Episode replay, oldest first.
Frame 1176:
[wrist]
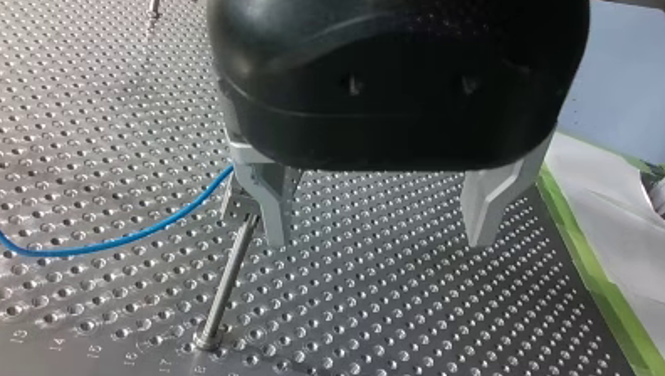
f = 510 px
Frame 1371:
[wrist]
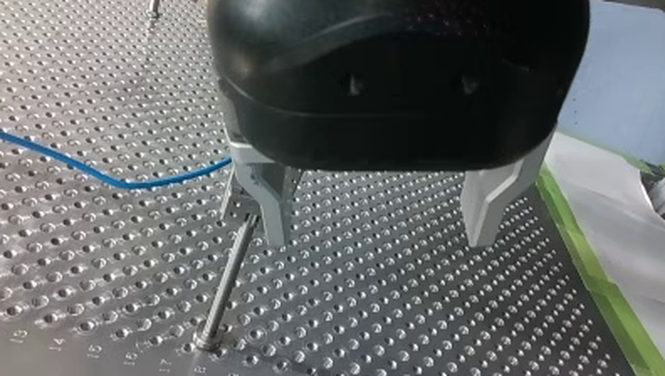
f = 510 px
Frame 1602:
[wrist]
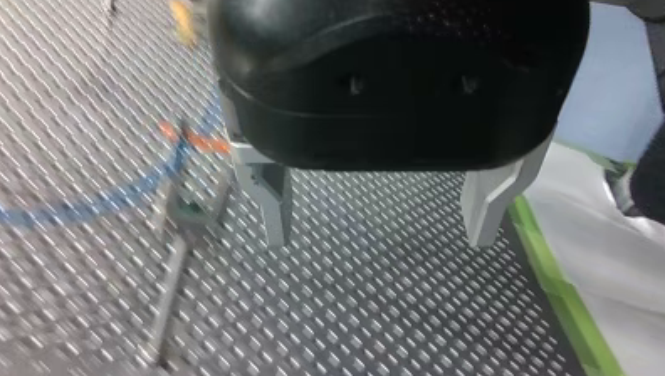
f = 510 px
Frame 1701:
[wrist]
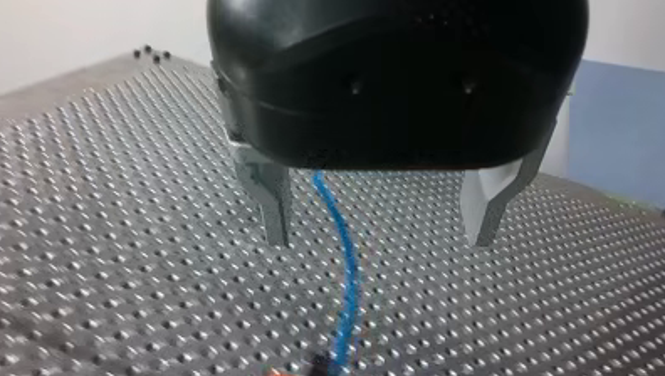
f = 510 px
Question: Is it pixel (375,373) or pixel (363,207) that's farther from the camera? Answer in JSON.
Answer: {"result": "pixel (363,207)"}

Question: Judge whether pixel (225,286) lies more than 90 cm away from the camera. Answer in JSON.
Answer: {"result": false}

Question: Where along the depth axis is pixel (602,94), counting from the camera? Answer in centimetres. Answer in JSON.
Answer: {"result_cm": 107.3}

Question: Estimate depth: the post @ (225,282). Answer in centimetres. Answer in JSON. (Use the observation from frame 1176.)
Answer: {"result_cm": 29.5}

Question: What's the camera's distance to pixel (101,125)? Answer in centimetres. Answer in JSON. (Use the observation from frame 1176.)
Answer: {"result_cm": 46.2}

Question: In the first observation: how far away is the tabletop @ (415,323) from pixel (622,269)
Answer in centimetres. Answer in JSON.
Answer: {"result_cm": 35.8}

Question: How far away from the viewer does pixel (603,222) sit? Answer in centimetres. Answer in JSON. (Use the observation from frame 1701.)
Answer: {"result_cm": 63.0}

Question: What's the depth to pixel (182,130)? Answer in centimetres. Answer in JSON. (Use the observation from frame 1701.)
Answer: {"result_cm": 56.6}

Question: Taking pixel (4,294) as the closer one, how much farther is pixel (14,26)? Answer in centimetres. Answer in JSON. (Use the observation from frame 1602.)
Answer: {"result_cm": 24.4}

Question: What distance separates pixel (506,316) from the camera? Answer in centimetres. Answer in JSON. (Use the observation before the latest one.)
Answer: {"result_cm": 48.2}

